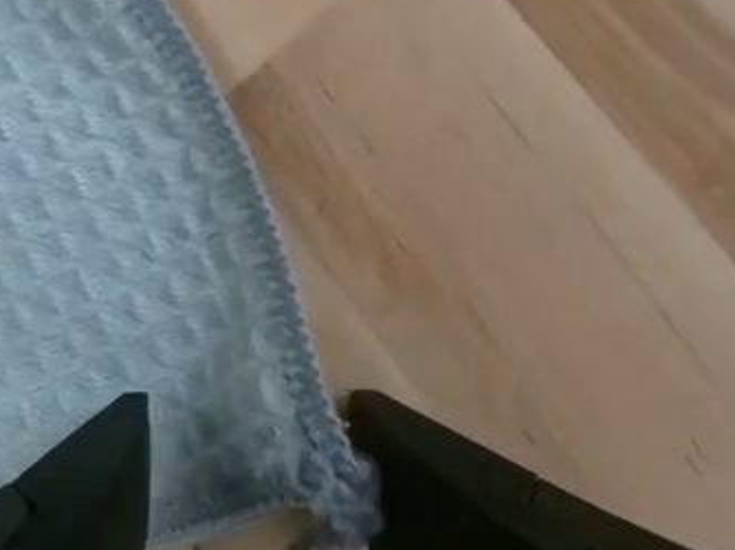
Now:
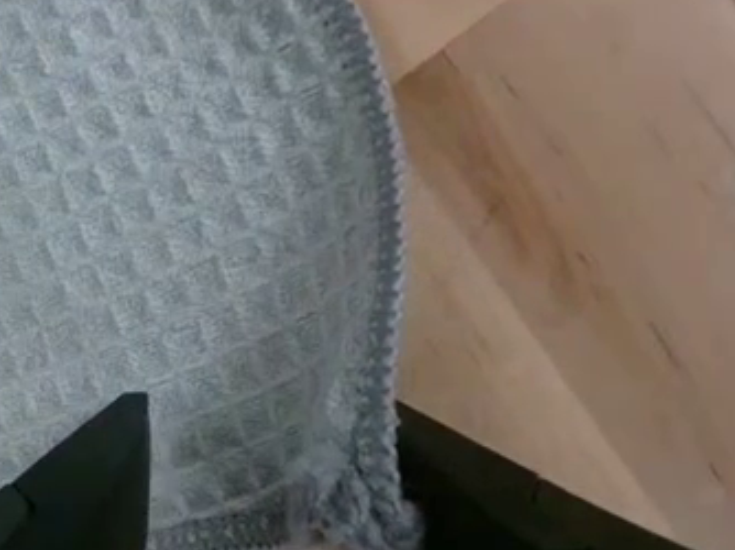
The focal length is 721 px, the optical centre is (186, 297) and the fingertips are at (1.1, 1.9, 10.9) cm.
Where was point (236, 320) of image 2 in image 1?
[102, 326]
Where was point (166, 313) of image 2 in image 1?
[35, 323]
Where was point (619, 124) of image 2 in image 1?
[426, 123]
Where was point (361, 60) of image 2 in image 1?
[197, 81]
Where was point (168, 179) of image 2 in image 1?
[26, 198]
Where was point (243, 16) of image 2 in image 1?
[83, 43]
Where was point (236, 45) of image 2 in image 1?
[80, 70]
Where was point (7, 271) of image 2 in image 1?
out of view
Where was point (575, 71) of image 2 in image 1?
[384, 75]
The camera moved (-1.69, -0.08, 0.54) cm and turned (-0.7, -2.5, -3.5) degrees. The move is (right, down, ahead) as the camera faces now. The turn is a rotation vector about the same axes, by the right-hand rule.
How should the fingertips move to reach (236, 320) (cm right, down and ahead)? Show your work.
Match in image 1: (102, 326)
Lens distortion: small
With the camera's turn undone = (102, 326) rotated by (0.7, 2.5, 3.5) degrees = (132, 313)
Parallax in x = 132 - 236 = -104 px
Pixels from centre = 132 - 186 = -54 px
Depth = (focal length · move right - pixels from centre · move ahead) / parallax = (721 · (-1.69) - (-54) · 0.54) / (-104) = (-1218.49 - (-29.16)) / (-104) = -1189.33 / (-104) = 11.4 cm
Right of the camera = (x - centre x) · depth / focal length = (236 - 186) · 11.4 / 721 = 0.8 cm
Down from the camera = (y - centre y) · depth / focal length = (320 - 297) · 11.4 / 721 = 0.4 cm
From the fingertips = (right, down, depth) - fingertips = (0.8, 0.4, 11.4) - (1.1, 1.9, 10.9) = (-0.3, -1.5, 0.5) cm
Would closing now pinch that exact spot? maybe
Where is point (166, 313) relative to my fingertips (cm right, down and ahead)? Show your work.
Match in image 1: (35, 323)
Lens distortion: small
With the camera's turn undone = (35, 323) rotated by (0.7, 2.5, 3.5) degrees = (67, 306)
Parallax in x = 67 - 166 = -99 px
Pixels from centre = 67 - 186 = -119 px
Depth = (focal length · move right - pixels from centre · move ahead) / parallax = (721 · (-1.69) - (-119) · 0.54) / (-99) = (-1218.49 - (-64.26)) / (-99) = -1154.23 / (-99) = 11.7 cm
Right of the camera = (x - centre x) · depth / focal length = (166 - 186) · 11.7 / 721 = -0.3 cm
Down from the camera = (y - centre y) · depth / focal length = (313 - 297) · 11.7 / 721 = 0.3 cm
From the fingertips = (right, down, depth) - fingertips = (-0.3, 0.3, 11.7) - (1.1, 1.9, 10.9) = (-1.4, -1.6, 0.8) cm
Would closing now pinch that exact spot? maybe
